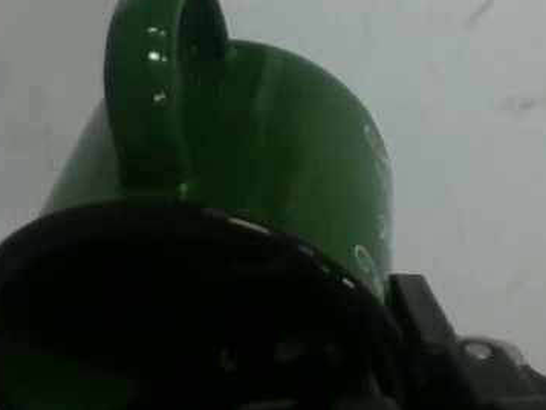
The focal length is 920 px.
Depth to pixel 425,244, please. I need it in millimeters. Reply in plain English. -> From the viewpoint of this photo, pixel 425,244 is 299mm away.
If I'm looking through this camera, how far away is pixel 488,34 in millimeters? Reply in plain English. -> The picture puts pixel 488,34 at a depth of 293mm.
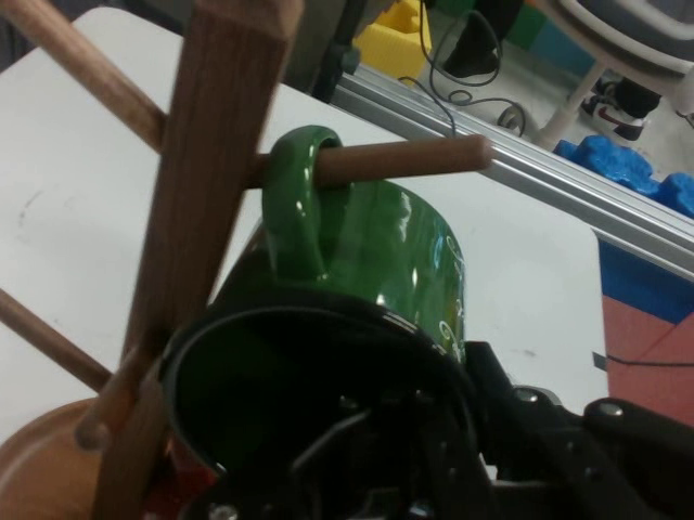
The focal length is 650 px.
Depth to the round horizontal peg seen at 401,160, please. I need it in millimeters. Reply in plain English. -> From the viewpoint of this photo, the round horizontal peg seen at 401,160 is 167mm away.
If I'm looking through this camera, how far away is pixel 98,432 in millimeters? Reply in plain English. -> The picture puts pixel 98,432 at a depth of 154mm.
